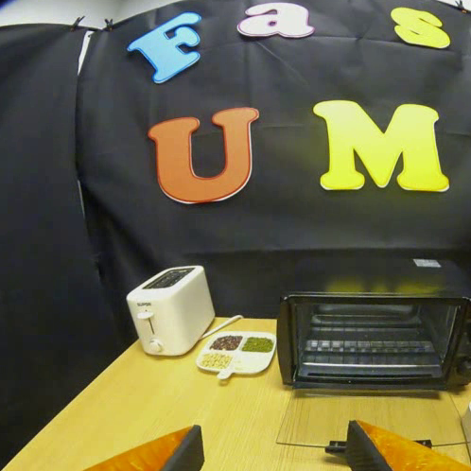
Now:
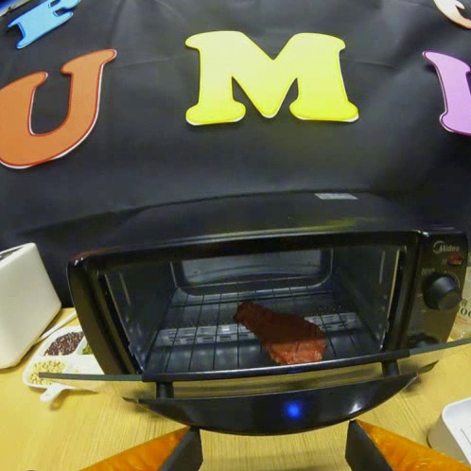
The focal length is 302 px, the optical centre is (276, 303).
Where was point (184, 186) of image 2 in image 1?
[319, 237]
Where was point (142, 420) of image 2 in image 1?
[288, 396]
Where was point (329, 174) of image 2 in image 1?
[426, 236]
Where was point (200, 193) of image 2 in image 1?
[331, 243]
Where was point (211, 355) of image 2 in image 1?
[338, 359]
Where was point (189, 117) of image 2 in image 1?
[323, 182]
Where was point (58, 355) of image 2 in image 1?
[222, 350]
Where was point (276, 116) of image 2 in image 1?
[387, 186]
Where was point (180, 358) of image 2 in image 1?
[318, 359]
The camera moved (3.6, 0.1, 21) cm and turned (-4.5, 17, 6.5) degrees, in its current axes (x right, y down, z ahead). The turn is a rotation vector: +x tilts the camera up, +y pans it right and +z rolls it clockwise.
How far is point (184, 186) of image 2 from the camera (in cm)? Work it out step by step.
Same point in image 1: (319, 237)
Lens distortion: too large to triangulate
Estimated depth: about 49.4 cm
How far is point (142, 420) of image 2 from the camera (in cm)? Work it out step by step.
Same point in image 1: (288, 396)
Lens distortion: too large to triangulate
Estimated depth: about 27.1 cm
